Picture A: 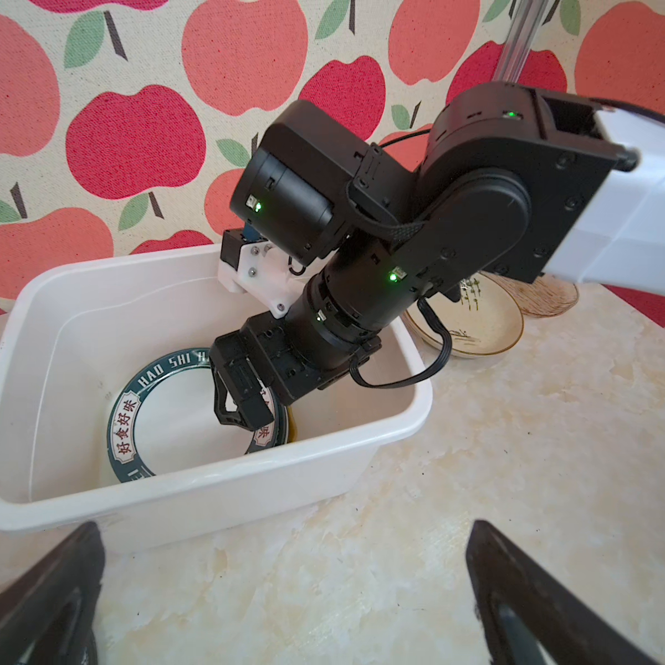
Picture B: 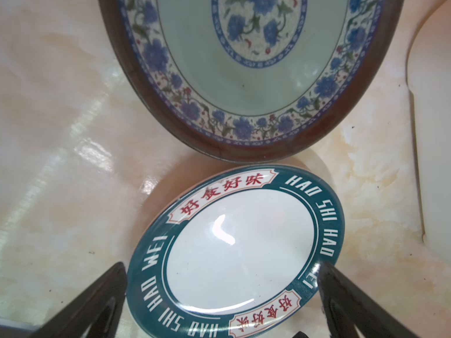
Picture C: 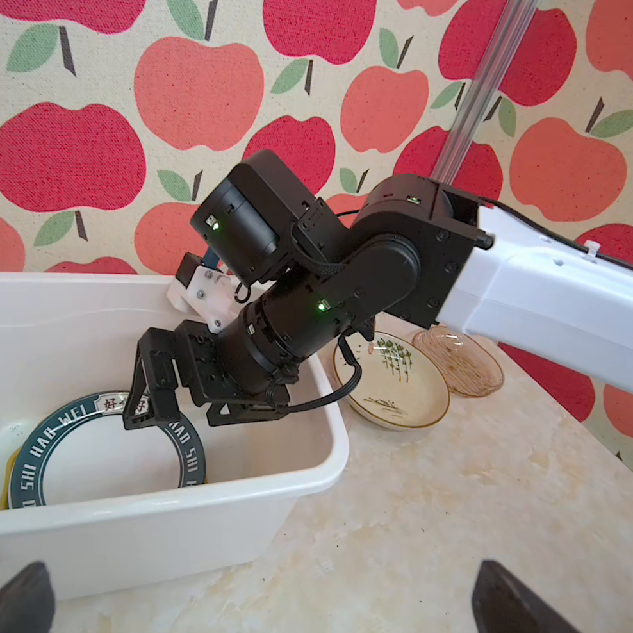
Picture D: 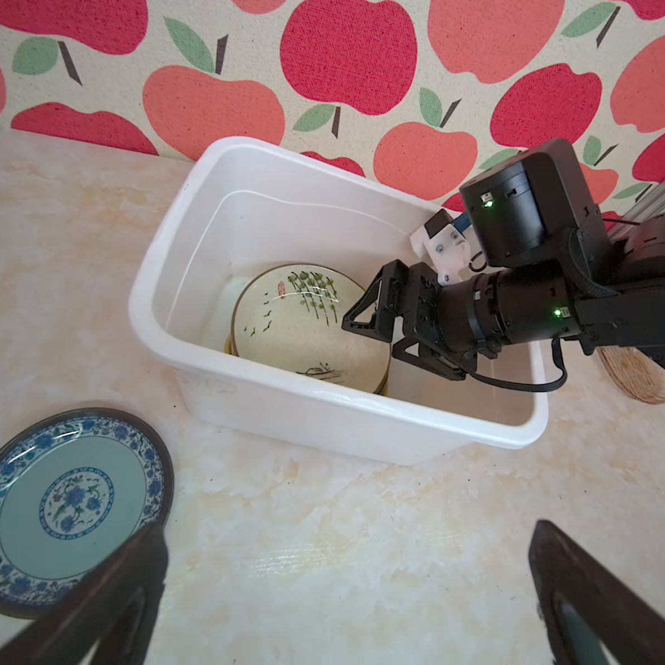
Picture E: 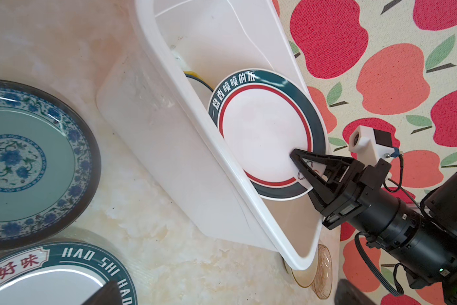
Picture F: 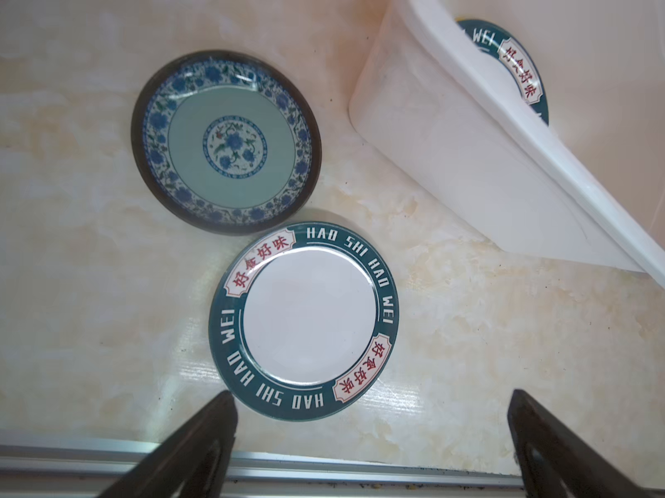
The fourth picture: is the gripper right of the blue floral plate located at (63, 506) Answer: yes
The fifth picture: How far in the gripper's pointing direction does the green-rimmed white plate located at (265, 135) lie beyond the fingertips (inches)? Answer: 9.5 inches
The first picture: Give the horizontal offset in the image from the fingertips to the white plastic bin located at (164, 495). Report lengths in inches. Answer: 2.9 inches to the left
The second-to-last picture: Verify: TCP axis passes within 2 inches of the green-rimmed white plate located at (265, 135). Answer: no
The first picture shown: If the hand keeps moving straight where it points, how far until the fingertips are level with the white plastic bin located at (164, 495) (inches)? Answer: 4.1 inches
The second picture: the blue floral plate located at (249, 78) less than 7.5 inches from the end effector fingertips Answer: yes
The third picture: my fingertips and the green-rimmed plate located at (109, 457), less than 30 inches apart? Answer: yes
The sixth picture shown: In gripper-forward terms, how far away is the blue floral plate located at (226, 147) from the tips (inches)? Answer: 8.2 inches
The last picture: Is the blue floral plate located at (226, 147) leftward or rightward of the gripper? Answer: left
